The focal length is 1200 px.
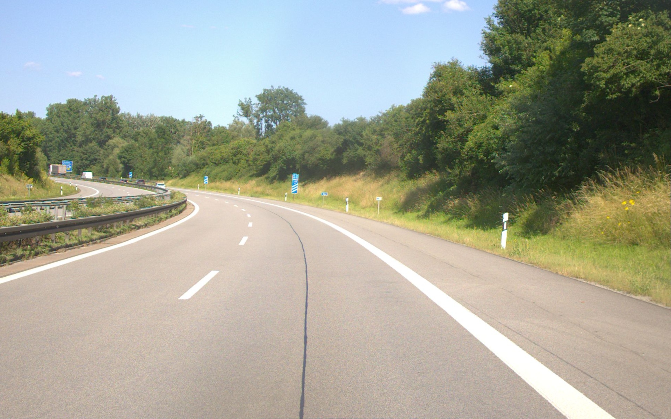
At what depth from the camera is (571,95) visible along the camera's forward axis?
43.1 metres

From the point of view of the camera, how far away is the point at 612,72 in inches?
1397

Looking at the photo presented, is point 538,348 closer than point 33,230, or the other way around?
point 538,348

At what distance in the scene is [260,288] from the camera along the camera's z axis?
18.8 m

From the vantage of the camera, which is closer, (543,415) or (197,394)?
(543,415)

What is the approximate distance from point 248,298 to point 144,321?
3195 mm

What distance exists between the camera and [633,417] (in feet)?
26.6

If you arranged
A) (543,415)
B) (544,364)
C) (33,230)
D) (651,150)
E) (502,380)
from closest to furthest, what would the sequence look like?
(543,415) → (502,380) → (544,364) → (33,230) → (651,150)

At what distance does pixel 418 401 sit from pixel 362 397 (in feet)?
1.52

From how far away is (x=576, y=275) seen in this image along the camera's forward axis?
71.4ft

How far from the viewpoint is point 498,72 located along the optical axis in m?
65.5

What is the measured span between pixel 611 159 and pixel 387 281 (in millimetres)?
26893

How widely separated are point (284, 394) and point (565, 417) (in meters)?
2.17

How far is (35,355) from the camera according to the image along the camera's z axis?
1118 centimetres

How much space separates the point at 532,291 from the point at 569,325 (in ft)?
14.8

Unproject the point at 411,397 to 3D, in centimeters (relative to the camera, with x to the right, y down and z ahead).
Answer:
(58, 141, 885)

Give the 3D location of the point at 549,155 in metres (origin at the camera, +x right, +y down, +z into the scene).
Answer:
(8.20, -1.87, 45.42)

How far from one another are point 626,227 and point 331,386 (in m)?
25.0

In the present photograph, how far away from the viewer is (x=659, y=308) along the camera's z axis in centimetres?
1555

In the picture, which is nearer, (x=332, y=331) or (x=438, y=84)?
(x=332, y=331)

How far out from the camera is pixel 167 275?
21.5 metres

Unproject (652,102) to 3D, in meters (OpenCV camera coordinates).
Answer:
(11.03, -3.53, 41.42)

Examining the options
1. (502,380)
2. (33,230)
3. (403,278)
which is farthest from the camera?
(33,230)
